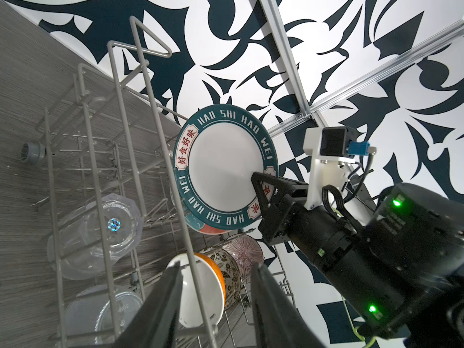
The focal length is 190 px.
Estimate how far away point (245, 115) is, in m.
0.32
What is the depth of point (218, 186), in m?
0.35
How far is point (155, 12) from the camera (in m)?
0.45
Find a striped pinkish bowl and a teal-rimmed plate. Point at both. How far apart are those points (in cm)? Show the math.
Striped pinkish bowl: pixel (244, 251), depth ≈ 47.6 cm
Teal-rimmed plate: pixel (221, 169), depth ≈ 34.7 cm
Offset in the image plane ≈ 20.0 cm
Depth offset = 47.6 - 34.7 = 12.9 cm
Straight-line distance = √(offset in the image plane² + depth offset²) = √(20.0² + 12.9²) = 23.8 cm
